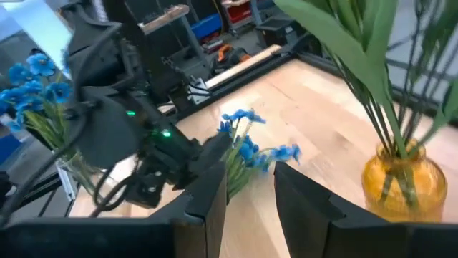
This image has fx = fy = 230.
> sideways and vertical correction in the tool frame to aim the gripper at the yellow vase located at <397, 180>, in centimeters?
right 13.2 and down 5.3
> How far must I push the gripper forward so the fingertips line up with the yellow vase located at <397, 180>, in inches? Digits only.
2.9
